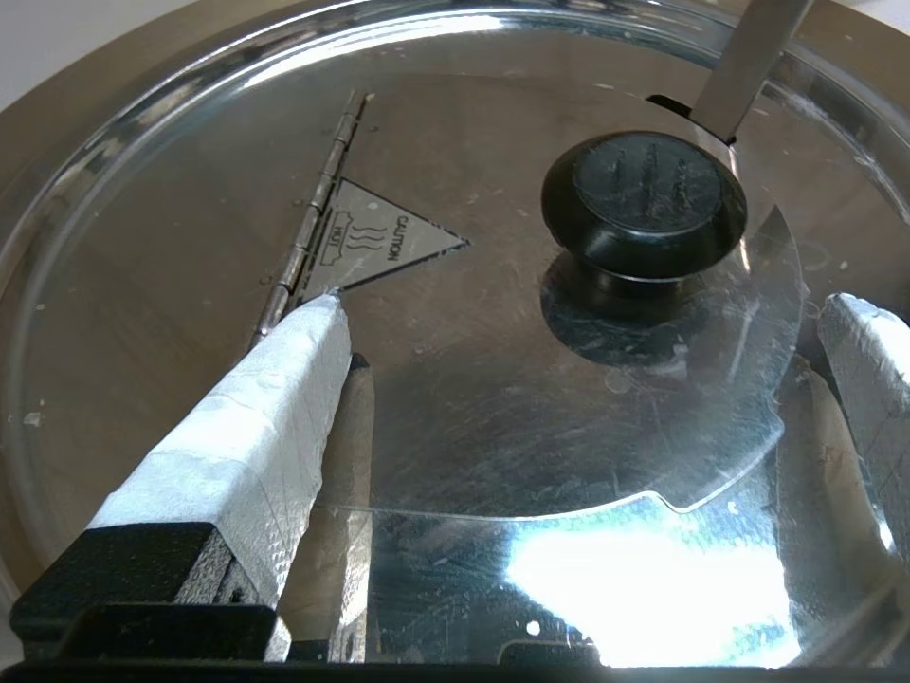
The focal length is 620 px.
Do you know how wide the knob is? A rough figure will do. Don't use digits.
Forty-four millimetres.

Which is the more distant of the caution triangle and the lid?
The caution triangle.

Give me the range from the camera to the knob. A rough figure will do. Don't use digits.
One hundred twenty-seven millimetres.

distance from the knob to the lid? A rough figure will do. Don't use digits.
Fifty-two millimetres.

